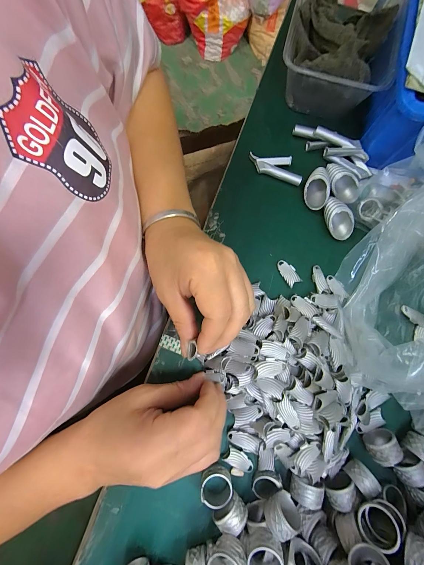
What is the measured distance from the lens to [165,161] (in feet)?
0.765

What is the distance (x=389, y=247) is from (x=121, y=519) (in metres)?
0.347

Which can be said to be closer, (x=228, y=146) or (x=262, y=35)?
(x=228, y=146)

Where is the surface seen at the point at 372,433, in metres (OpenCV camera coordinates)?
(0.158, 0.149, 0.236)

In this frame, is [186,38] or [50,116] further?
[186,38]

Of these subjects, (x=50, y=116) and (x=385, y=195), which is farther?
(x=385, y=195)

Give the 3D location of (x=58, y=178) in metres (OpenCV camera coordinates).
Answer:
(-0.084, -0.057, 0.131)

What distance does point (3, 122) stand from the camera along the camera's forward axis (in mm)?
110

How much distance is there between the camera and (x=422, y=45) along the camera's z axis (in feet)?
0.638

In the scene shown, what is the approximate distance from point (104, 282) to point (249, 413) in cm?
17.4

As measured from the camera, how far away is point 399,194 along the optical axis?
0.813 ft

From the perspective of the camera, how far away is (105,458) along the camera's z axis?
167mm

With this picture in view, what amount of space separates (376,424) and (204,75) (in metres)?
1.549

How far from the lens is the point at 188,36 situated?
3.947 ft

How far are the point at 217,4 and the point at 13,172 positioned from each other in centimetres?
155.1

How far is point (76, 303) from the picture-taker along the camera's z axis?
17.9 centimetres

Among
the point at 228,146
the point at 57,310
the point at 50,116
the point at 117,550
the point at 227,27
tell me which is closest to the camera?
the point at 50,116

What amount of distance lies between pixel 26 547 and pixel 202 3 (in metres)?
2.321

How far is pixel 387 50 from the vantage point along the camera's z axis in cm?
23.8

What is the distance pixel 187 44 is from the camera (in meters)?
1.211

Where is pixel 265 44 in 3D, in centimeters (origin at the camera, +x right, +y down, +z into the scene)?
(26.0, -115.0, 116.1)

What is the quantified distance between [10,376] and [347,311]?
10.85 inches

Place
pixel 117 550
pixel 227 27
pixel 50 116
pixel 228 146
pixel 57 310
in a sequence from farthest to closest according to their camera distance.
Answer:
pixel 227 27 → pixel 228 146 → pixel 117 550 → pixel 57 310 → pixel 50 116
